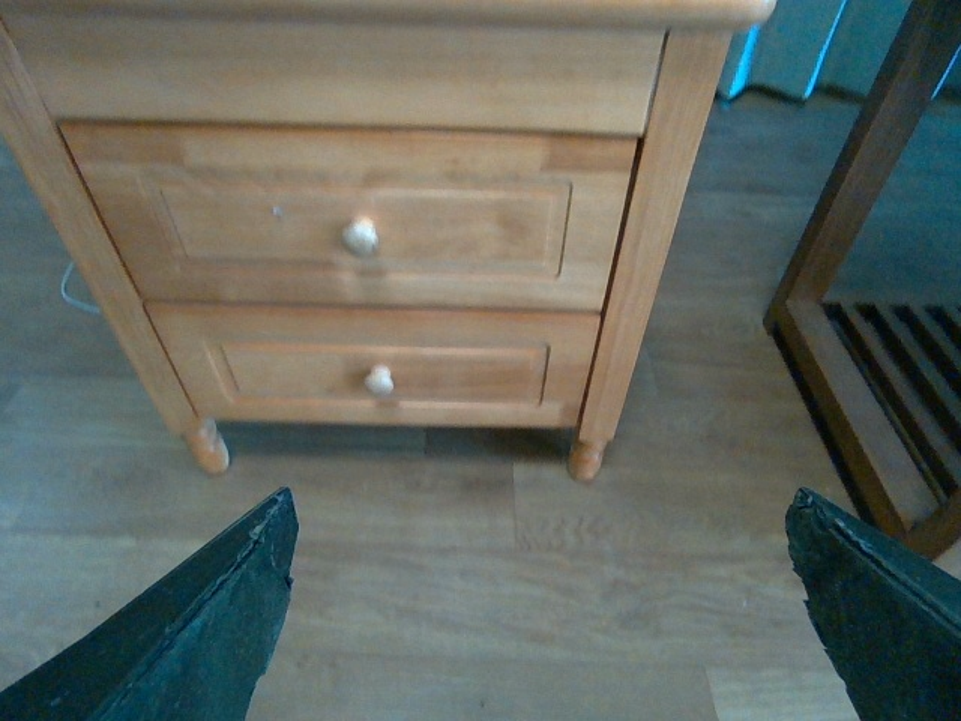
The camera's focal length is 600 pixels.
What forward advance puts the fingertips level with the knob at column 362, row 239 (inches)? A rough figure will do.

Close to 13 in.

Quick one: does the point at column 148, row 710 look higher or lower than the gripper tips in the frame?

The point at column 148, row 710 is lower in the frame.

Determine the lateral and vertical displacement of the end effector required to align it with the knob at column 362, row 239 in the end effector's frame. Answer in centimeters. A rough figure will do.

Move 9 cm to the left and 6 cm down.

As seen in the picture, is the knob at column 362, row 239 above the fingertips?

Yes.

